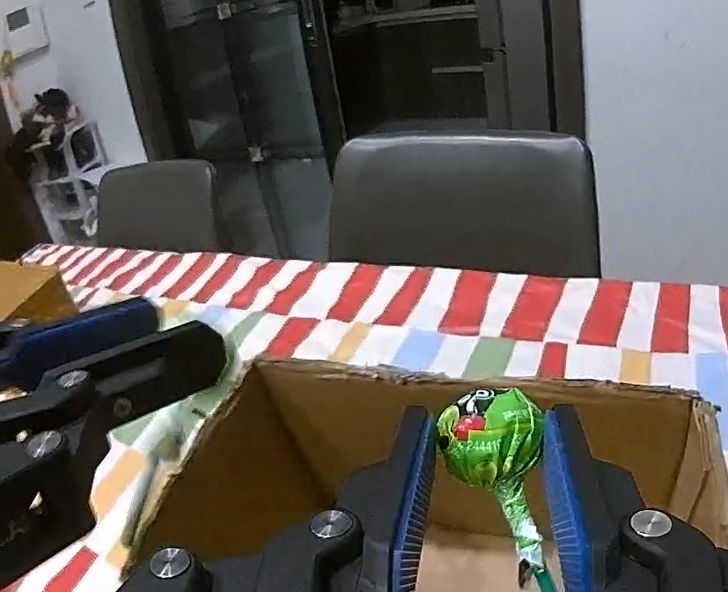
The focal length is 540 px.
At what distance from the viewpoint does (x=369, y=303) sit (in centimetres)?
58.6

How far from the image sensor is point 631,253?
1267 mm

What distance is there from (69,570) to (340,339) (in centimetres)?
34.8

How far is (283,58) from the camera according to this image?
156.5cm

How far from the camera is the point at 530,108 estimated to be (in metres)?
1.35

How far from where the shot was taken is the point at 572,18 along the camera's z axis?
1014mm

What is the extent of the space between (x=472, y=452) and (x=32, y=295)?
2.226 feet

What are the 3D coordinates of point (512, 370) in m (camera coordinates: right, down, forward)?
(0.127, 0.065, 0.454)

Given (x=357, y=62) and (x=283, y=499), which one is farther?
(x=357, y=62)

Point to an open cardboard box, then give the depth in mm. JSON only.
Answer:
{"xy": [702, 462], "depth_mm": 186}

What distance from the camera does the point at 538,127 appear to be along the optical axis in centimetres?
134.1

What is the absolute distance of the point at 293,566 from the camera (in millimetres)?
71

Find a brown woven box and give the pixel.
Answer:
(11, 290)

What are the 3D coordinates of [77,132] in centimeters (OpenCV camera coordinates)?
(-118.3, -61.5, 189.2)

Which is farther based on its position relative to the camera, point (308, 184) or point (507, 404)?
point (308, 184)

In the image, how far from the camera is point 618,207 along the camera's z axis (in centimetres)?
121.7

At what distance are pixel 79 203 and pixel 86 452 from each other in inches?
86.57

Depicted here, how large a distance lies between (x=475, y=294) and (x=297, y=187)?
1.40 metres

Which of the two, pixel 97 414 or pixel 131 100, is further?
pixel 131 100
